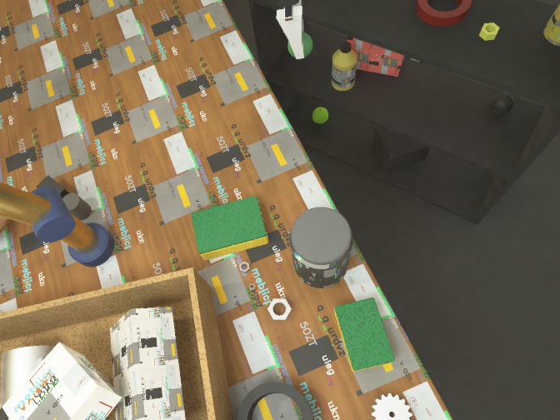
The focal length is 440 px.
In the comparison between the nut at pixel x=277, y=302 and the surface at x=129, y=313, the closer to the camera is the surface at x=129, y=313.
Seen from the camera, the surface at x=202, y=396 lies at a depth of 65.8 cm.
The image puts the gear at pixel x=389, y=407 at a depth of 62.5 cm.
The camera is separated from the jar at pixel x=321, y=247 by 59.8 cm.
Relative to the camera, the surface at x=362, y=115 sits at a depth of 131.3 cm.
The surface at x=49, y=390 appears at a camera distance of 53.5 cm.
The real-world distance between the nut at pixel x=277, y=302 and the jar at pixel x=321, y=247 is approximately 14.8 cm.
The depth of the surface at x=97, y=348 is 69.7 cm.
